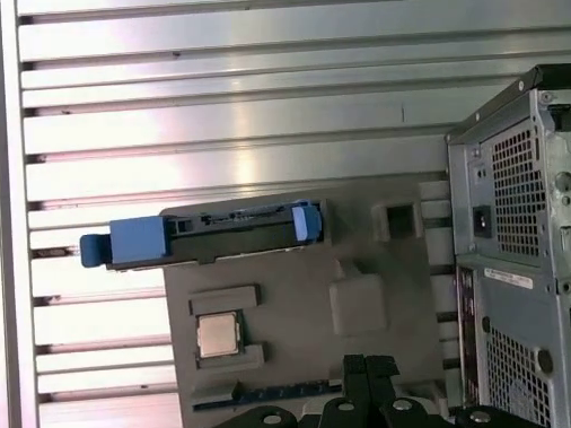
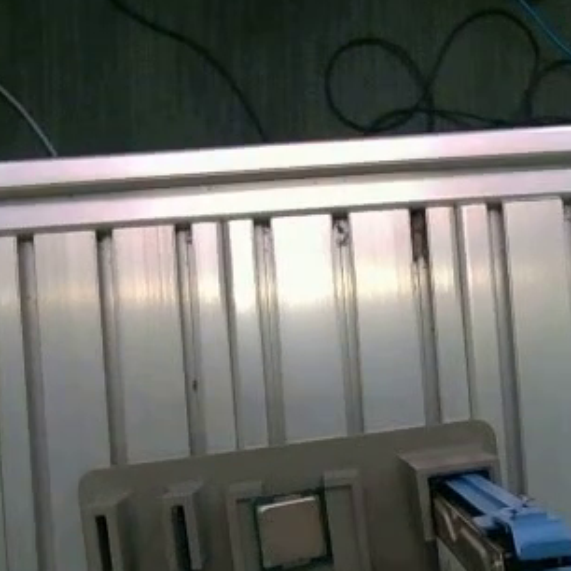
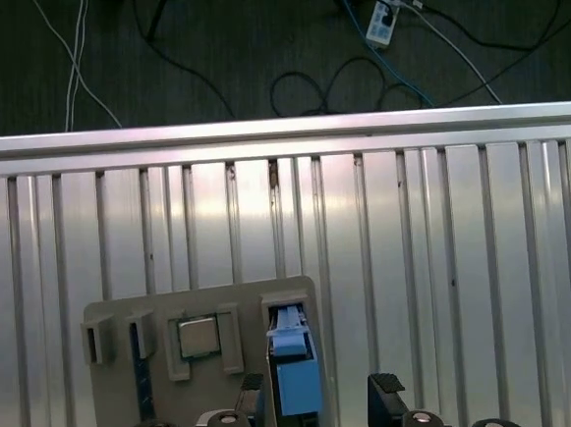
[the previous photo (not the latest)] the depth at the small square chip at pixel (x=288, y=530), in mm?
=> 355mm
